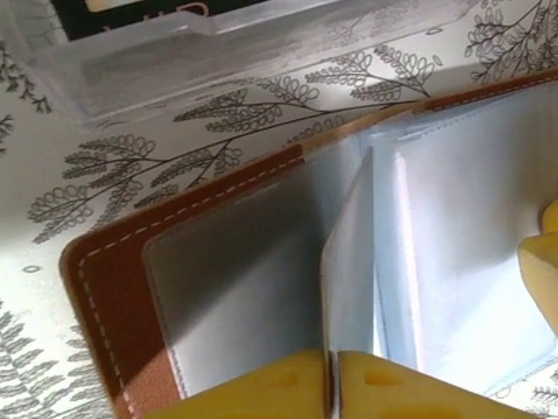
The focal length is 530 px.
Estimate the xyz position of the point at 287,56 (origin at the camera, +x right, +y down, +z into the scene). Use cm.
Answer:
(0.2, -3.7, 12.8)

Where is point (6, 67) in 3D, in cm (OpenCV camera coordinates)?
(-5.6, -2.9, 11.2)

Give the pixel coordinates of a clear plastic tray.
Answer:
(291, 2)

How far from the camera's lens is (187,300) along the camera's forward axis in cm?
13.2

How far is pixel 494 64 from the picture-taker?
5.82 inches

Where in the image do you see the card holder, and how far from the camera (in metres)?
(105, 302), 0.127 metres

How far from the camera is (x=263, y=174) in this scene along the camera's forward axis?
0.132 metres

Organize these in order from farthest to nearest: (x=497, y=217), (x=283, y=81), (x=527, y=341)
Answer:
(x=527, y=341) → (x=497, y=217) → (x=283, y=81)

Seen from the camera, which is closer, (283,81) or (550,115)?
(283,81)

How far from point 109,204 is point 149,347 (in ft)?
0.117

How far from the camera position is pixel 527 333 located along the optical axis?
0.586 ft

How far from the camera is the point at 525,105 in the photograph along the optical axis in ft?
0.494

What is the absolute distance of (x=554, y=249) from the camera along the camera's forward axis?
0.430 ft

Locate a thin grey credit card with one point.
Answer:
(343, 261)

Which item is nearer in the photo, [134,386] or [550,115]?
[134,386]

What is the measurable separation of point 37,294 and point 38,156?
3.3 centimetres

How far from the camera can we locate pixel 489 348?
0.561ft

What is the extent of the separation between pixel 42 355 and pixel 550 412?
0.182 m

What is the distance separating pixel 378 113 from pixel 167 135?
0.182ft

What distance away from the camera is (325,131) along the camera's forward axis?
0.453ft
